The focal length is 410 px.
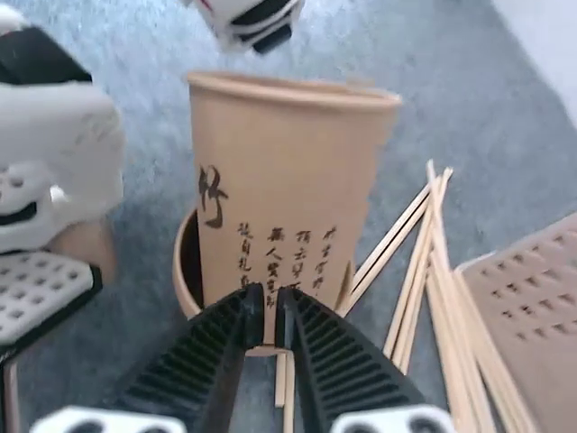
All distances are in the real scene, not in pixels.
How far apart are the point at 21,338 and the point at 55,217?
0.226ft

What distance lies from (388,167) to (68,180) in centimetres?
24.4

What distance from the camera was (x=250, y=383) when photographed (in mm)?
242

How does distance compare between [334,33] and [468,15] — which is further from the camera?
[468,15]

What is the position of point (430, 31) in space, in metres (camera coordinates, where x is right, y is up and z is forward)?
(0.148, 0.206, 0.453)

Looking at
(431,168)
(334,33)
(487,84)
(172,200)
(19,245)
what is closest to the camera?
(19,245)

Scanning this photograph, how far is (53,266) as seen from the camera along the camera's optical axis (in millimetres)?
228

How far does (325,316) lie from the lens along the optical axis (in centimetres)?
11.1

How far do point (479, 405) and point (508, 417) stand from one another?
28 millimetres

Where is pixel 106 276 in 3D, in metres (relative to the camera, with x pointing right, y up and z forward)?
(-0.114, -0.035, 0.244)

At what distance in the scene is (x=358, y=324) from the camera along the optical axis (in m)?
0.28

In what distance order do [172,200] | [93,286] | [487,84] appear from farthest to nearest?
[487,84], [172,200], [93,286]

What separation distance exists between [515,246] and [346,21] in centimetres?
28.0

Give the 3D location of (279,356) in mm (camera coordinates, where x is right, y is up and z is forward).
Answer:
(-11, -86, 251)

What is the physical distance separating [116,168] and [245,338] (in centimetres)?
12.9

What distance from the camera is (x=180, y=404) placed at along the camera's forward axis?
81 millimetres

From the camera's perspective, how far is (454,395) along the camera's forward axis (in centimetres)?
27.1

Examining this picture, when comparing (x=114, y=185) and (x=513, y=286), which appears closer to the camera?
(x=114, y=185)

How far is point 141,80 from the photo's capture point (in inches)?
12.18

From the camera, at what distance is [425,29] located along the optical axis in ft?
1.48

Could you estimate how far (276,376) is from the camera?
24.6 centimetres

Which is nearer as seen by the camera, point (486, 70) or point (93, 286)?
point (93, 286)

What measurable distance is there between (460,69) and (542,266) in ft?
0.87
